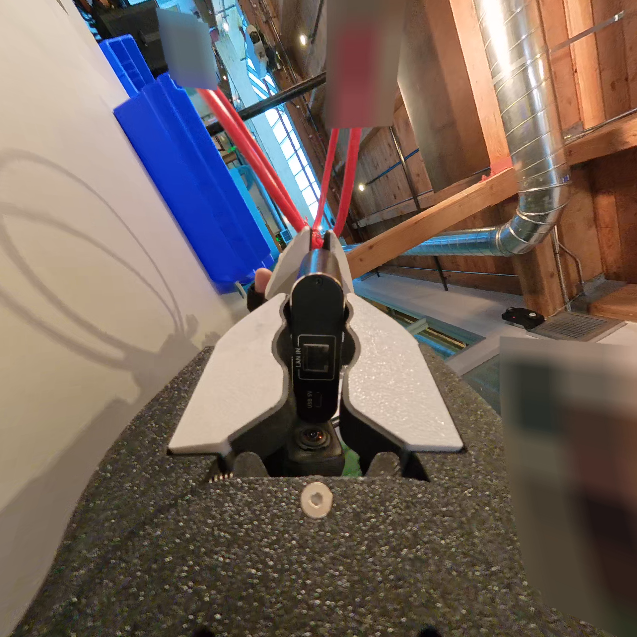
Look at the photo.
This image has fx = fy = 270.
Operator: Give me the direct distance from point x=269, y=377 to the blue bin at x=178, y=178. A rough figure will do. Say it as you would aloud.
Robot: four hundred twenty-three millimetres
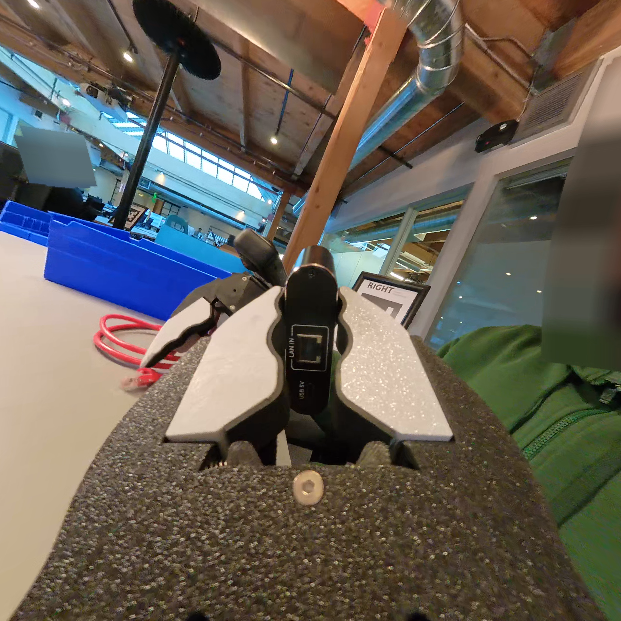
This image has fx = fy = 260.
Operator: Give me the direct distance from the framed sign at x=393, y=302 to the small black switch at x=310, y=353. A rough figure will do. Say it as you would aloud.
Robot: six hundred seventy-three millimetres
